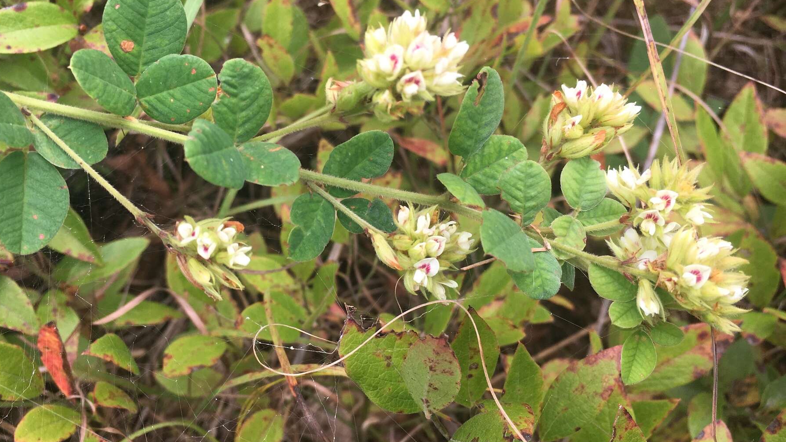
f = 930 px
**Range to the plant stem at x=74, y=111? Measure in inches.**
approximately 10.2 in

**Does the width of the flowering plant at x=676, y=243 exceed 0.44 in? Reply YES or NO.**
YES

**How long would the reddish leaf at x=55, y=358 be if I held it up to a ruler? Measure in inches.**
approximately 1.0 in

**Estimate the physical length of the flowering plant at x=676, y=243 from the picture. Measure in inches.**
approximately 2.0 in

**The flowering plant at x=676, y=243 and the reddish leaf at x=55, y=358: which is further from the camera?**
the reddish leaf

